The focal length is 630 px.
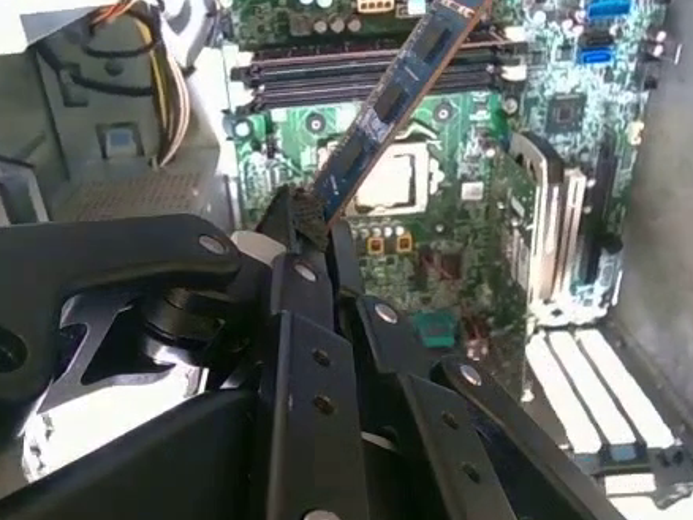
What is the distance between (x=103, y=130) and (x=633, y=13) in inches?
12.22

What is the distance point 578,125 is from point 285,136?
174 mm

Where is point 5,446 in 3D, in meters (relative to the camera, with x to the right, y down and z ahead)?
(-0.037, 0.021, 0.065)

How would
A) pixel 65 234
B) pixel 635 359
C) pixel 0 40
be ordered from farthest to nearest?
pixel 635 359, pixel 0 40, pixel 65 234

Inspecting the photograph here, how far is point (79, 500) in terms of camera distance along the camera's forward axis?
5.9cm

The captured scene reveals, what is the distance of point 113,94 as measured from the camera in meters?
0.359

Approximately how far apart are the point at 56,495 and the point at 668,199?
0.387 meters

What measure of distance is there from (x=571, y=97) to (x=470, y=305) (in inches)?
5.99

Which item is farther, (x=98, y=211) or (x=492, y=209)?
(x=492, y=209)

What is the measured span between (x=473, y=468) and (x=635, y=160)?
36.6 cm

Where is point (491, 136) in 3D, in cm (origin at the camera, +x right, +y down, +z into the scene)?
(8.6, -7.4, 38.4)

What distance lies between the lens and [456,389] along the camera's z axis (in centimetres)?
11.0

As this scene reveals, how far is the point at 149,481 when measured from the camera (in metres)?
0.065

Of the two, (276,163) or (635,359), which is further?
(635,359)

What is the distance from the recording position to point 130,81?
0.357 metres

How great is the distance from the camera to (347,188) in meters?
0.153

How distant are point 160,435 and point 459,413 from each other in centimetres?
4.5

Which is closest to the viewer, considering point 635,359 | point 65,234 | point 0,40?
point 65,234

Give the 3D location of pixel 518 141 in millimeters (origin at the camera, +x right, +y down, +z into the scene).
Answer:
(94, -66, 355)

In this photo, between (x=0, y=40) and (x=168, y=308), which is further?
(x=0, y=40)

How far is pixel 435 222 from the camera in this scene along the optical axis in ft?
1.349

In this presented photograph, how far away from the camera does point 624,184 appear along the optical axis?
1.339 feet

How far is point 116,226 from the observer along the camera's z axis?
9.6cm
